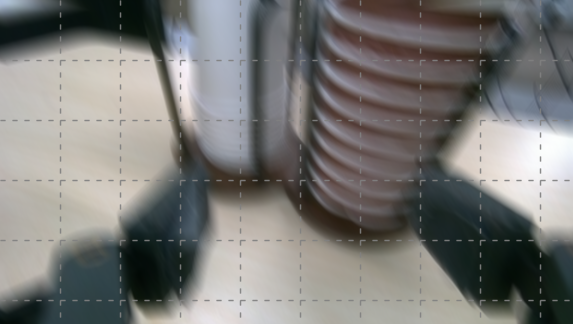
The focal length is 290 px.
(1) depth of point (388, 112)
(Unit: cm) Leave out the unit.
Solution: 14.1
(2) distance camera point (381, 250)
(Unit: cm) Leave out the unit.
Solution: 18.6
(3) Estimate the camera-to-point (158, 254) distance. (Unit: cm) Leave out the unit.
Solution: 6.5
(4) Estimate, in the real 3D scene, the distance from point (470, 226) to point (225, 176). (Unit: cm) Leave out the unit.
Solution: 17.3
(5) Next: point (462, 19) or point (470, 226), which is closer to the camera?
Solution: point (470, 226)
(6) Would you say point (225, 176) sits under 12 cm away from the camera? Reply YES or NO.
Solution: NO
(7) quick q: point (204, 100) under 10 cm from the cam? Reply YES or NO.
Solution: NO
